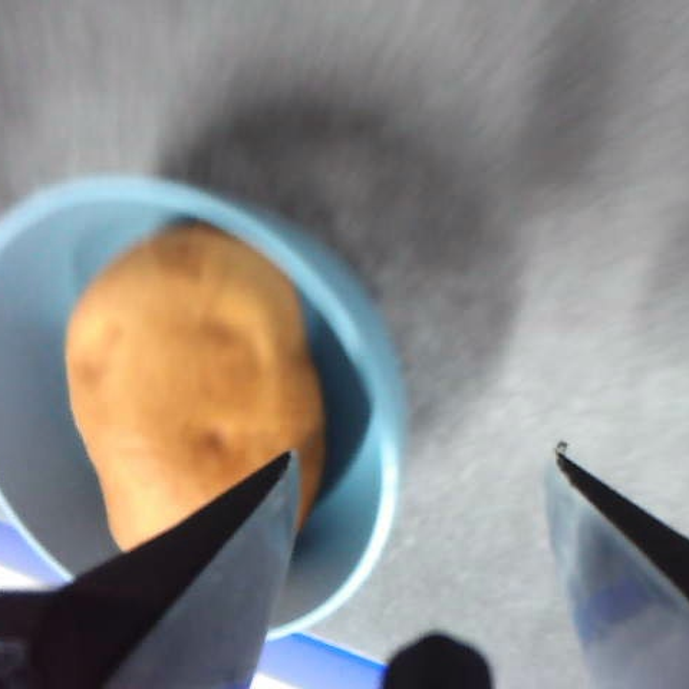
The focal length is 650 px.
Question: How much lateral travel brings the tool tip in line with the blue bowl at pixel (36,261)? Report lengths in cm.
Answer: 10 cm to the left

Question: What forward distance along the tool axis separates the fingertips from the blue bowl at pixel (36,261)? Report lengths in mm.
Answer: 55 mm

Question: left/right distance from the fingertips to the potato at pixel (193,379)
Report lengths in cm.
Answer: 6 cm to the left

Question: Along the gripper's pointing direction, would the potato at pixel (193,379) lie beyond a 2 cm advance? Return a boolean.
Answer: True

